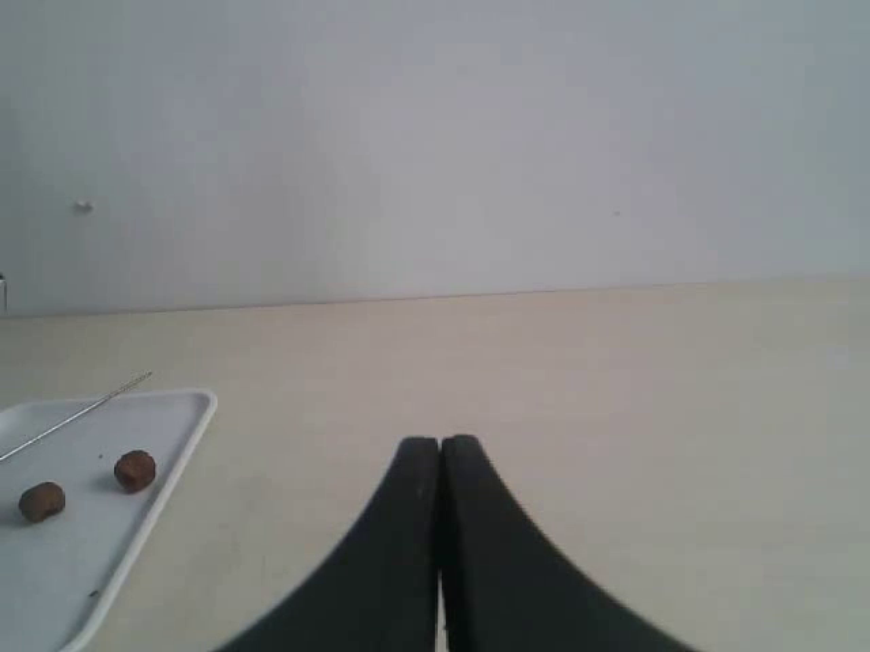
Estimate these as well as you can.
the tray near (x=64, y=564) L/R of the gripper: left
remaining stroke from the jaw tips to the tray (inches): 8.6
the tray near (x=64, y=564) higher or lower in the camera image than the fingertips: lower
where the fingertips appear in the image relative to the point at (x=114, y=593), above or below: above
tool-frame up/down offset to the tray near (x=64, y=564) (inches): down by 8.3
